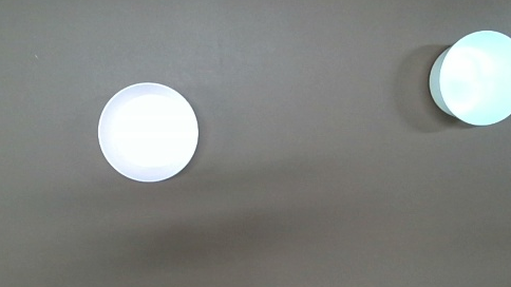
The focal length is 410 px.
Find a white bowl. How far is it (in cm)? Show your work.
Pixel: (479, 77)
Edge pixels: (454, 45), (509, 115)
Size in the image = sqrt((509 - 454)^2 + (115 - 45)^2) = 89 px
Physical size ≈ 12.0 cm
Depth = focal length * physical size / size in the image = 410 * 12.0 / 89 = 55.3 cm
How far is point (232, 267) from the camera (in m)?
0.56
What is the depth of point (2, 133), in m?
0.53
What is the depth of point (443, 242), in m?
0.58
